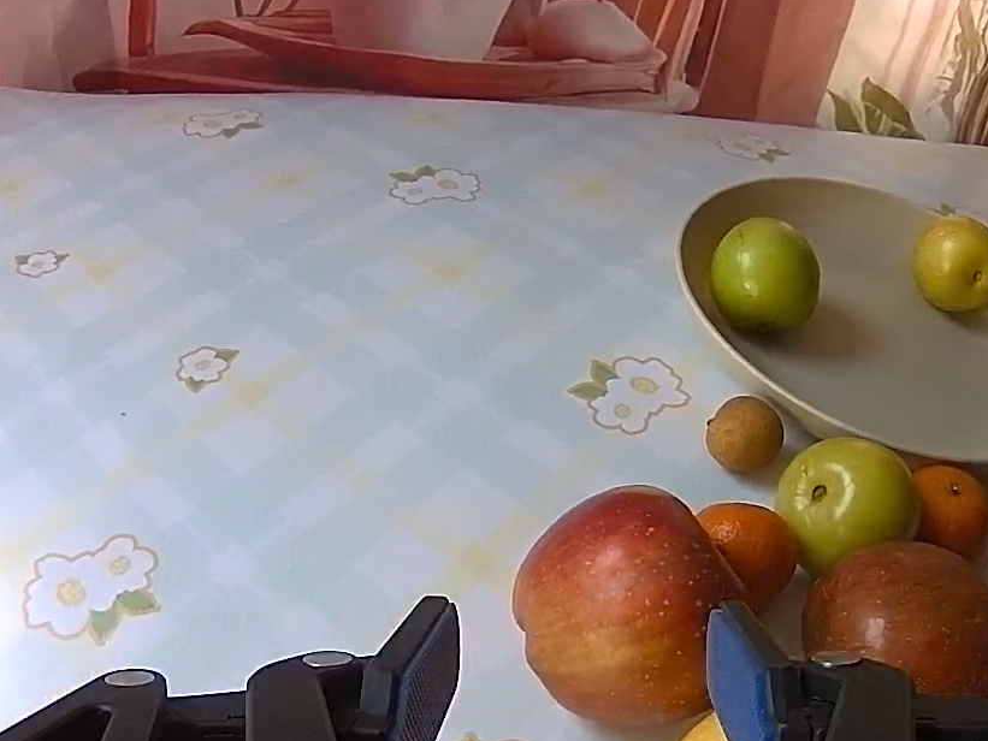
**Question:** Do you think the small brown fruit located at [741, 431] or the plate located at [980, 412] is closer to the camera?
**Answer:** the small brown fruit

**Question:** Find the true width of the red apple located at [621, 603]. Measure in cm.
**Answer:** approx. 5.7 centimetres

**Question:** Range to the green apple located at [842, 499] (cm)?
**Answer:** approx. 27.4 centimetres

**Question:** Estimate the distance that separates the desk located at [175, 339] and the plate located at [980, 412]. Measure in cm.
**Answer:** approx. 33.9 centimetres

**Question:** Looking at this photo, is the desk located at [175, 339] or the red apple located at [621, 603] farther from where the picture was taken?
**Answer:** the desk

